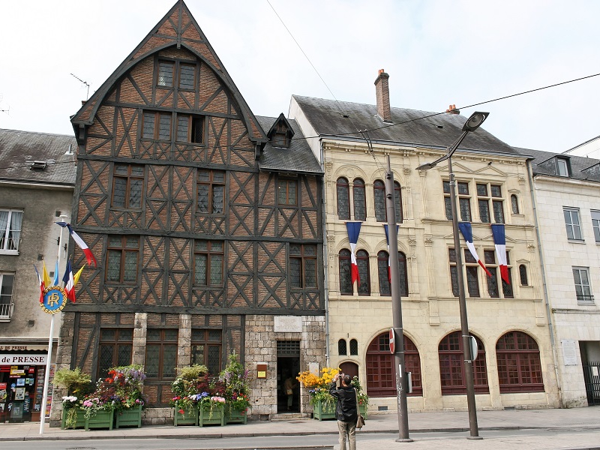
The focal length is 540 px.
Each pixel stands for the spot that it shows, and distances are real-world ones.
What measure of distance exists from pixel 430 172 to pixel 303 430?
489 inches

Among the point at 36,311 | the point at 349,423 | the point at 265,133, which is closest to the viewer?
the point at 349,423

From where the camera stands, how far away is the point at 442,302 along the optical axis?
70.2 feet

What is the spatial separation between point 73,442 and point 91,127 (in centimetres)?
1085

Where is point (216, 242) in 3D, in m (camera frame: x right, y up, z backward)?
(-3.04, -0.64, -19.66)

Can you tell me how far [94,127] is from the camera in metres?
19.4

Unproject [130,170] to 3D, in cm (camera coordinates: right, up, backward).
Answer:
(-610, 196, -1945)

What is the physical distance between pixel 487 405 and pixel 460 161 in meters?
10.0

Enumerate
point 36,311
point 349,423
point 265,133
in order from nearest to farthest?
point 349,423 < point 36,311 < point 265,133

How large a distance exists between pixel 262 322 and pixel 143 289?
4.24m

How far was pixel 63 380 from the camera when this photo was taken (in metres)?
16.0

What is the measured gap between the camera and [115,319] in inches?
706

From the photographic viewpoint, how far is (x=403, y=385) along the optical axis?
39.1ft

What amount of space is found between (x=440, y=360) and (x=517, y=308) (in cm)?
414

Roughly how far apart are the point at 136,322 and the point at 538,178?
1793 cm

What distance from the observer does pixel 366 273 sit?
69.4 feet

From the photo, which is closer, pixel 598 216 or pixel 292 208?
pixel 292 208

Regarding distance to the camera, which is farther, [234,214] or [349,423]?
[234,214]

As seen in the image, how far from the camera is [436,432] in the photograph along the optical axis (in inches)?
588

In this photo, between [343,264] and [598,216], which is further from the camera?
[598,216]

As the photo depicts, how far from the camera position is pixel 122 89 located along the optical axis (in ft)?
66.1

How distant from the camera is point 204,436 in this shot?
14.4 metres

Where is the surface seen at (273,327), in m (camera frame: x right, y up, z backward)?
(-0.94, -3.63, -19.15)
